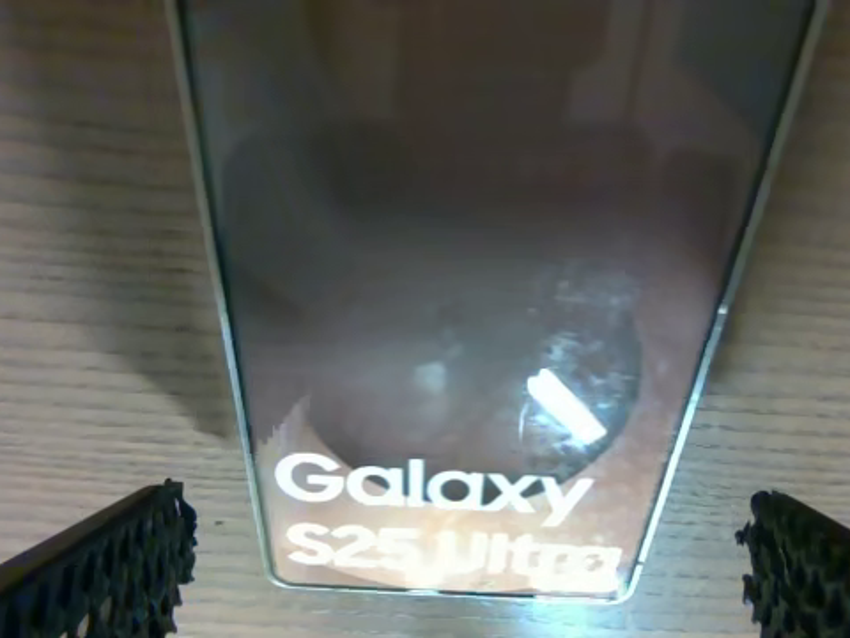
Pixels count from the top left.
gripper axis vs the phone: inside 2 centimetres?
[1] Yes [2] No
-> 2
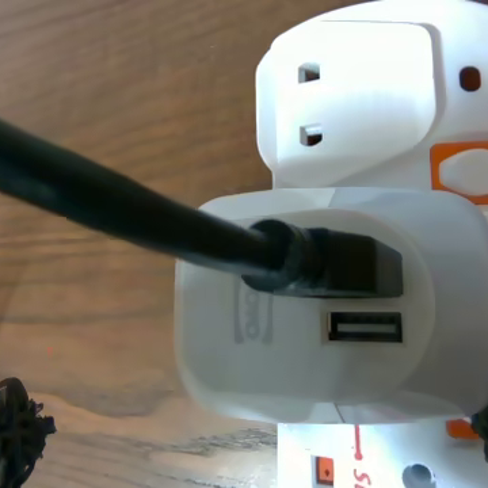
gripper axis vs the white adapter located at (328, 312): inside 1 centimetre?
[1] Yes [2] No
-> 2
